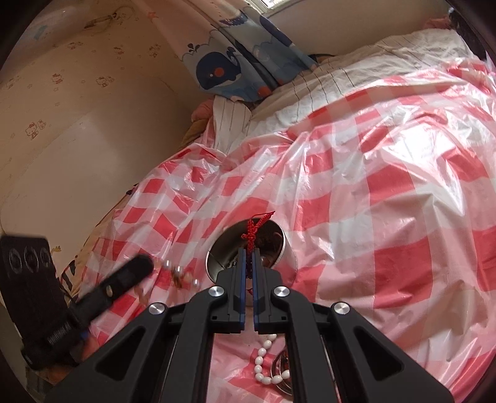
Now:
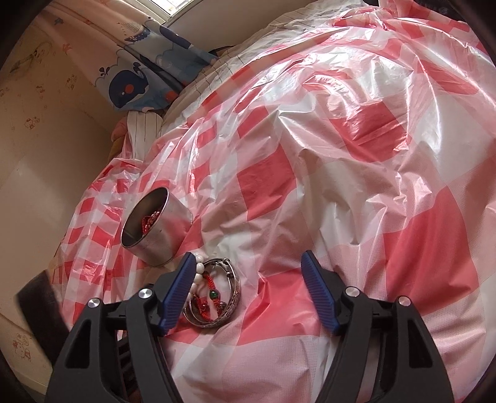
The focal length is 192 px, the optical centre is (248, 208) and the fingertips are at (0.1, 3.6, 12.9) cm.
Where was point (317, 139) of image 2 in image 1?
[462, 255]
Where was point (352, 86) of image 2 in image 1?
[488, 190]
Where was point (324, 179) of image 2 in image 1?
[457, 302]
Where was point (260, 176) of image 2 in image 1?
[398, 264]
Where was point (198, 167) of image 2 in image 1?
[308, 200]
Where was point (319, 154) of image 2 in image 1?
[464, 279]
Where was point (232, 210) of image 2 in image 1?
[360, 289]
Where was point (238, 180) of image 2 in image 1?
[374, 259]
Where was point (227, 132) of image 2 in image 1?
[352, 174]
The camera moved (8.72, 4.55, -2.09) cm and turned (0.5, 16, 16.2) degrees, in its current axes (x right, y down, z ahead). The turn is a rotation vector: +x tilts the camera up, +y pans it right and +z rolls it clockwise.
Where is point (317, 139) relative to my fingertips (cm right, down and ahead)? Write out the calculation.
Same point in image 1: (462, 255)
Lens distortion: noticeable, but triangulation still works here
With the camera's turn undone = (462, 255) rotated by (-0.5, -16, -16.2) degrees = (372, 205)
Shift in y = 205 - 139 = 66 px
Pixels from centre = 205 - 208 = -3 px
Depth = (focal length · move down - pixels from centre · move ahead) / shift = (192 · 4.55 - (-3) · (-2.09)) / 66 = (873.6 - 6.27) / 66 = 867.33 / 66 = 13.1 cm
Right of the camera ≈ 5.2 cm
Down from the camera ≈ -5.2 cm
From the fingertips = (right, down, depth) - fingertips = (5.2, -5.2, 13.1) - (0.1, 3.6, 12.9) = (5.1, -8.8, 0.2) cm
Between the fingers? no
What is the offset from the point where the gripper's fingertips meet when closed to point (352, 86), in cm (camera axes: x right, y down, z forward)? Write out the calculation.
Same point in image 1: (488, 190)
Lens distortion: too large to triangulate
Depth ≈ 14.3 cm
Right of the camera ≈ 10.4 cm
Down from the camera ≈ -12.2 cm
From the fingertips = (right, down, depth) - fingertips = (10.4, -12.2, 14.3) - (0.1, 3.6, 12.9) = (10.3, -15.8, 1.4) cm
Between the fingers? no
